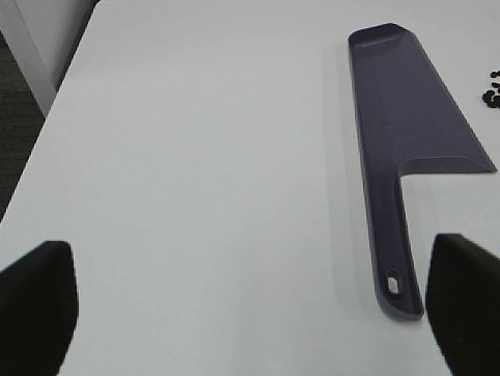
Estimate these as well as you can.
Depth-wise, along the approach, the dustpan at pixel (407, 110) lies in front of the fingers by 368 millimetres.
The lateral move that lines the hand up with the dustpan at pixel (407, 110) is 158 millimetres to the right.
